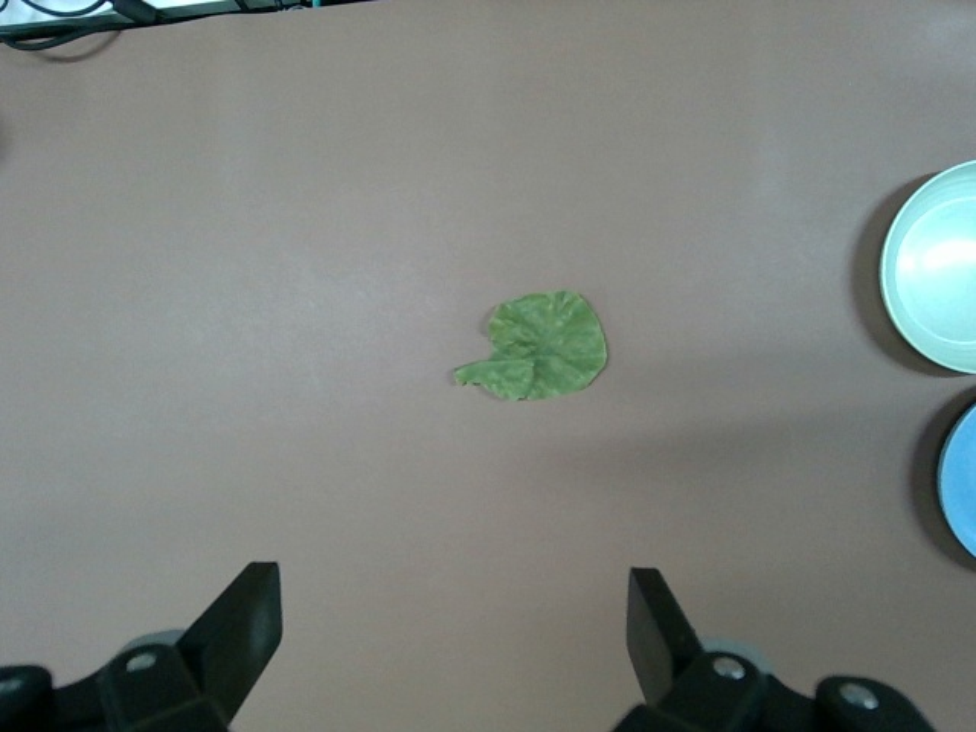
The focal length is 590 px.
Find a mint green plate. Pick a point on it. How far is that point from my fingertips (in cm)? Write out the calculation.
Where the fingertips would meet: pixel (455, 596), depth ≈ 16.4 cm
Mint green plate: pixel (931, 244), depth ≈ 55.7 cm
Ahead = object depth - fingertip depth = 55.7 - 16.4 = 39.3 cm
Right of the fingertips ≈ 42.7 cm
Down from the fingertips ≈ -18.4 cm
Straight-line distance = √(ahead² + right² + down²) = √(39.3² + 42.7² + (-18.4)²) = 60.9 cm
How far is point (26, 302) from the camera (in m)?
0.589
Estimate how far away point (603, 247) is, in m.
0.574
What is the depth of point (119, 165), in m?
0.582
